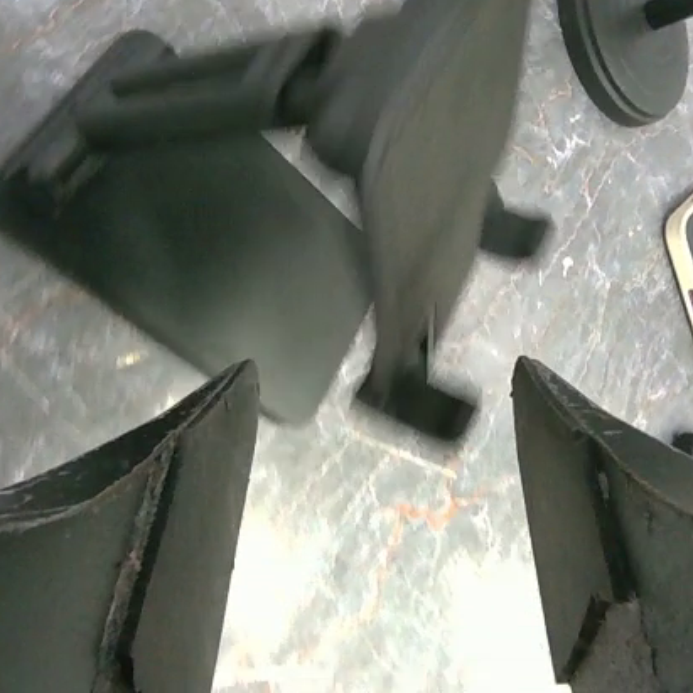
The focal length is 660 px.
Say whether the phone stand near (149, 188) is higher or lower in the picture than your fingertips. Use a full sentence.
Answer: The phone stand near (149, 188) is higher in the picture.
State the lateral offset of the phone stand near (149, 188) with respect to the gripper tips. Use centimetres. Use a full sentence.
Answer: Seen from the wrist camera, the phone stand near (149, 188) is offset from the fingertips by 6.9 cm left.
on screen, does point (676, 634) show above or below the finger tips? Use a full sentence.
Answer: In the photo, point (676, 634) is below the finger tips.
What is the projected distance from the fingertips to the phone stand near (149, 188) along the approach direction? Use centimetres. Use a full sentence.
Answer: In the gripper's forward direction, the gap from the tips to the phone stand near (149, 188) measures 6.4 cm.
